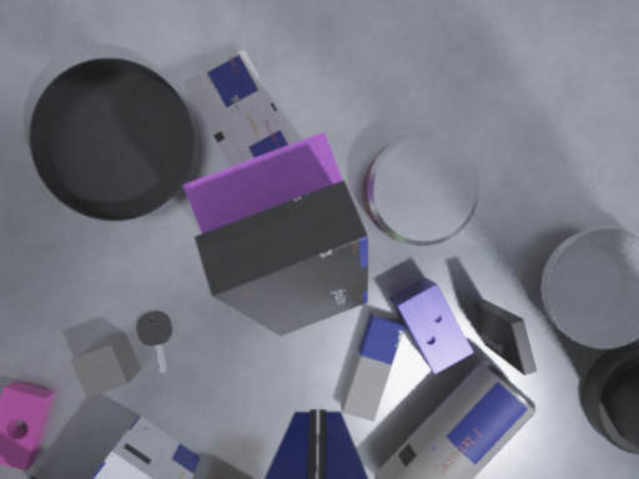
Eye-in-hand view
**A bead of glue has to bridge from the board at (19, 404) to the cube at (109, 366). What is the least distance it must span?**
About 4.0 cm.

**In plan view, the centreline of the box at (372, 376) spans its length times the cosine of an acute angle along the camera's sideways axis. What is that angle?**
About 72 deg.

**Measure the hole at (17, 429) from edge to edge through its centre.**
About 1.7 cm.

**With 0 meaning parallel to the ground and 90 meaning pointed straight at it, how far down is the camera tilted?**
About 85 deg.

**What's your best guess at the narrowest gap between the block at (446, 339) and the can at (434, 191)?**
About 2.9 cm.

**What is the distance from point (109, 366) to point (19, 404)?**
About 8.7 cm.

